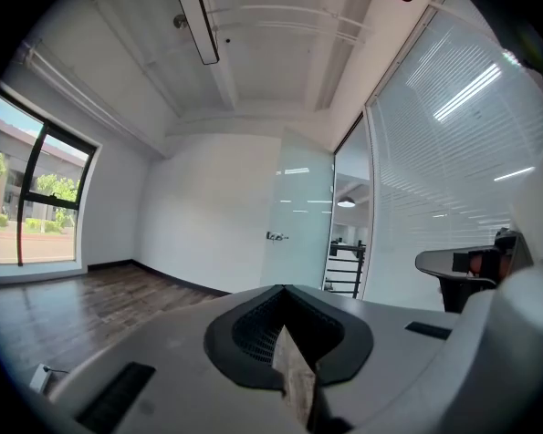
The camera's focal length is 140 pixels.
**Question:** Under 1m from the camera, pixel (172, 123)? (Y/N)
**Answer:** N

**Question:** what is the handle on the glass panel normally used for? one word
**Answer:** opening

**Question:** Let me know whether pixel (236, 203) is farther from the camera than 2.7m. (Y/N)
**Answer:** N

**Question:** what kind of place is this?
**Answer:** a mostly empty indoor room

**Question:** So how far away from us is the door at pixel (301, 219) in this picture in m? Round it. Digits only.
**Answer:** 1.5

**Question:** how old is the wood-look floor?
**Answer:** can't tell from the photo

